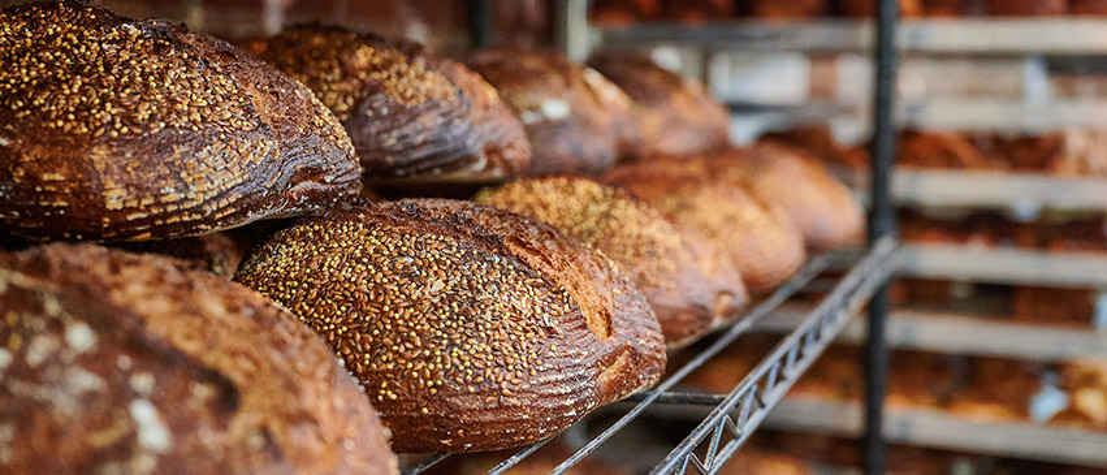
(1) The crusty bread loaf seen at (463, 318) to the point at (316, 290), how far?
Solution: Roughly 83 millimetres.
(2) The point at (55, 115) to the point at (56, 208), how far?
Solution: Roughly 47 millimetres.
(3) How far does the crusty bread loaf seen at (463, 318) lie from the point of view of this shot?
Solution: Roughly 814 millimetres.
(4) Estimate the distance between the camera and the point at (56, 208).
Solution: Roughly 764 millimetres.
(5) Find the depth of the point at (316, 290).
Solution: Roughly 831 millimetres.
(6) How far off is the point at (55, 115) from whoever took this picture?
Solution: Roughly 765 millimetres.
